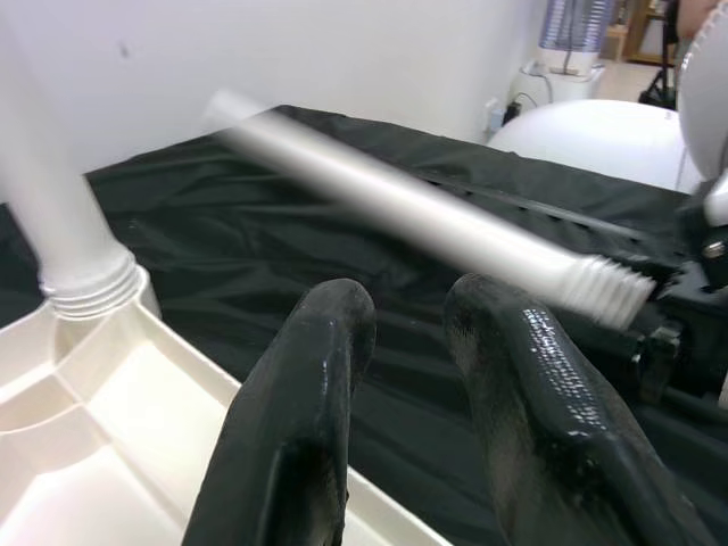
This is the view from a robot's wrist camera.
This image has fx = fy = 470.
What's the 3D distance the spot at pixel (x=305, y=346) to the spot at pixel (x=391, y=198)? I need it in millimetres. Digits only.

248

What's the 3D distance the spot at pixel (x=391, y=523) to the spot at pixel (x=419, y=476)? I need it in millimetres. Digits only.

35

What's the 3D distance the spot at pixel (x=14, y=514) to the spot at pixel (x=46, y=365)? I need it in millimetres. Digits only.

75

From this vantage point, how far off is the spot at pixel (x=46, y=365)? I need it in millimetres. Digits only.

242

distance camera the spot at pixel (x=14, y=514)
I need it in millimetres. Digits only.

194

Estimate the camera's range to the spot at pixel (x=305, y=346). I need it in millimetres. Digits only.

68

At what distance from the camera does the spot at pixel (x=414, y=420) appear? I need it in millimetres. Digits only.

232

